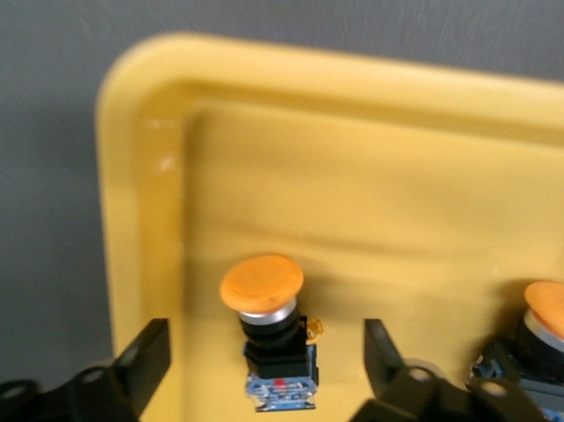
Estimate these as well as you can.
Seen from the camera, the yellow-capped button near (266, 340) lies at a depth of 17cm.
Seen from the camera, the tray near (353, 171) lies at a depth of 17cm.
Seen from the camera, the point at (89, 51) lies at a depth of 16cm.
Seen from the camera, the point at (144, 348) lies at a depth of 13cm.
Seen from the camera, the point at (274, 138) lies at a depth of 16cm.
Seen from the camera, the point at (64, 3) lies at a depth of 15cm.
